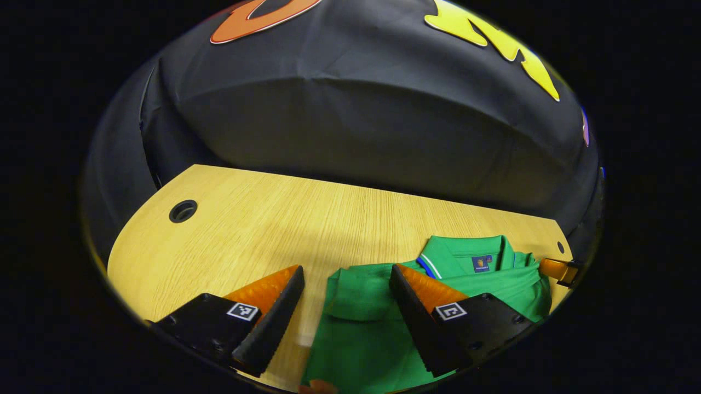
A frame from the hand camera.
[request] Please compute the straight-line distance between point <401, 254> and point <397, 181>. (in mm)
[reply] 140
[request] Can you see whether point <432, 120> or point <408, 163> is farther from the camera?
[reply] point <408, 163>
[request] which one closer to camera, point <416, 84> or point <397, 181>?
[reply] point <416, 84>
[request] Depth to point <419, 261>, please. (in mm)
[reply] 164
[request] the depth at point <264, 278>? (in mm)
[reply] 109
[request] Estimate how far from the lens point <401, 254> is. (in mm)
[reply] 172
